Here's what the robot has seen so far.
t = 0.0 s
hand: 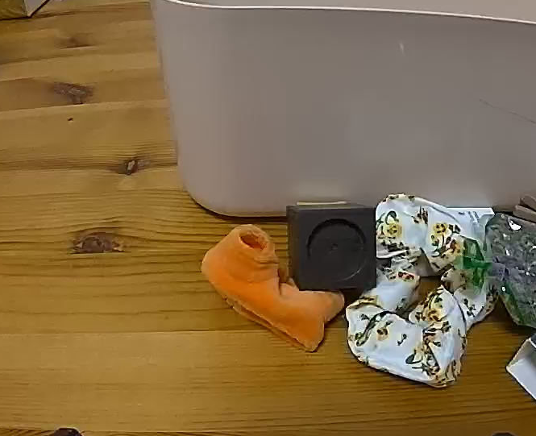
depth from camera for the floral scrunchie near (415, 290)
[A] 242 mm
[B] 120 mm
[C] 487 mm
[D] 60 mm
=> [A]
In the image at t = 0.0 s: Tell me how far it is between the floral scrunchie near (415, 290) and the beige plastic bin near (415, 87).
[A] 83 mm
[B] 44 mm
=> [A]
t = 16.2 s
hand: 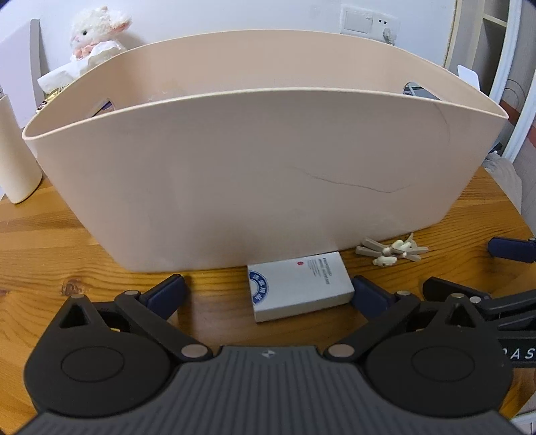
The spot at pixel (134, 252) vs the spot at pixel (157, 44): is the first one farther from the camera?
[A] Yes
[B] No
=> [B]
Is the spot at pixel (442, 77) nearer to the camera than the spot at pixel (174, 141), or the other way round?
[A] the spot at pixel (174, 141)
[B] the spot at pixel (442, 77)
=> [A]
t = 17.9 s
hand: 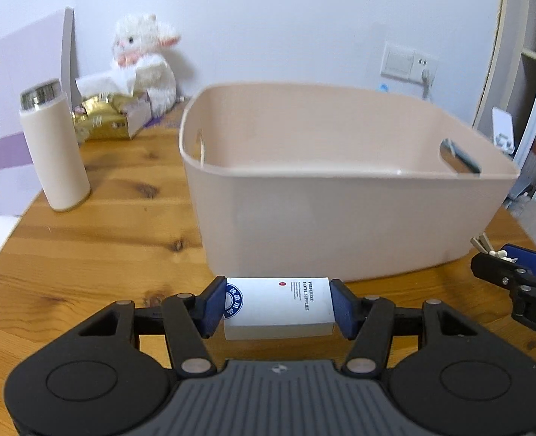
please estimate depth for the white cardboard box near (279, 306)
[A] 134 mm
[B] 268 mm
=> [A]
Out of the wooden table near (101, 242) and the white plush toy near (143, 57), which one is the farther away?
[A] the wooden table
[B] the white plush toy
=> [B]
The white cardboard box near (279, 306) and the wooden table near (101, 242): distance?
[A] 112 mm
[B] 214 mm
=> [B]
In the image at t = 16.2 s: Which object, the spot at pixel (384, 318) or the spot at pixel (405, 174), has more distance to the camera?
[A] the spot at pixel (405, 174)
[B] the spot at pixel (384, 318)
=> [A]
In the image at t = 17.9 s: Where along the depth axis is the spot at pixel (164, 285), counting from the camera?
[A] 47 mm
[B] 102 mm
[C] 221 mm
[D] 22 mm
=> [C]
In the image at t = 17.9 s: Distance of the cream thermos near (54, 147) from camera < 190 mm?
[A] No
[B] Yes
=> [A]
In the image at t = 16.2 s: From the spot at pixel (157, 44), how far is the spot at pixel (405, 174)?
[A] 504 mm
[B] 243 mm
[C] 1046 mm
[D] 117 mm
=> [B]
